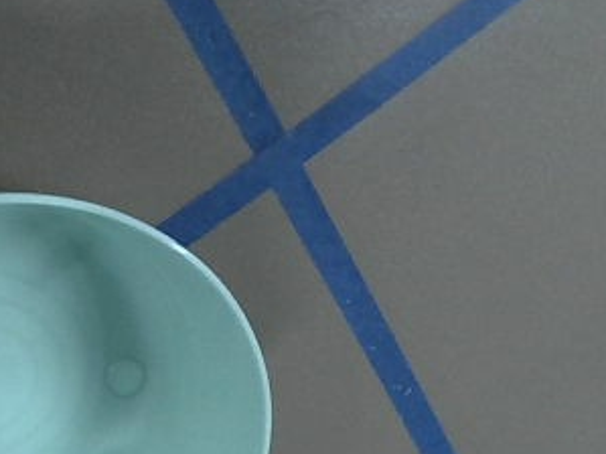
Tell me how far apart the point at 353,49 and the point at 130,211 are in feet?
0.23

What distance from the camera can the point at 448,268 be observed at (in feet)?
0.90

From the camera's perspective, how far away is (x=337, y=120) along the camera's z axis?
24.4cm

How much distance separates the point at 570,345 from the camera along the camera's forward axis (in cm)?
30.5

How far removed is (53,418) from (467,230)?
0.415ft

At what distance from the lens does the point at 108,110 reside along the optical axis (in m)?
0.22

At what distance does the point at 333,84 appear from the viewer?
0.24 meters

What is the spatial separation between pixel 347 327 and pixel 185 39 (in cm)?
9.4

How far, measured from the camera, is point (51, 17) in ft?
0.67

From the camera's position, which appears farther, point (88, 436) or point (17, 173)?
point (88, 436)

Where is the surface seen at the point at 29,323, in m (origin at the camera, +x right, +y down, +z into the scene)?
(-0.066, 0.023, 0.219)

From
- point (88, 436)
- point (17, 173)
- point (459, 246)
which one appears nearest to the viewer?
point (17, 173)

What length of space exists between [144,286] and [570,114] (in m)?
0.14

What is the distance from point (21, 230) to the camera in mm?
208

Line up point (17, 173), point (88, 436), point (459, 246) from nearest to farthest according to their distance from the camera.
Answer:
point (17, 173)
point (88, 436)
point (459, 246)

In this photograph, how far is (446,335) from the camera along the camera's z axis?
282 millimetres

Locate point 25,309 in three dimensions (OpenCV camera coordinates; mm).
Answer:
(-66, 19, 218)

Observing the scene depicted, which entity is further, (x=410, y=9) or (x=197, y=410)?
(x=410, y=9)

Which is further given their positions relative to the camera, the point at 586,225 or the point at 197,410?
the point at 586,225

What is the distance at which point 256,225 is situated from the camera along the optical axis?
24.3 centimetres

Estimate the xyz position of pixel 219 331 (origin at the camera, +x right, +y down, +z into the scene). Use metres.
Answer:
(-0.018, 0.023, 0.204)

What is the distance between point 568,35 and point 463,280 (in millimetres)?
72

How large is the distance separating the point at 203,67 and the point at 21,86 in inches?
1.71
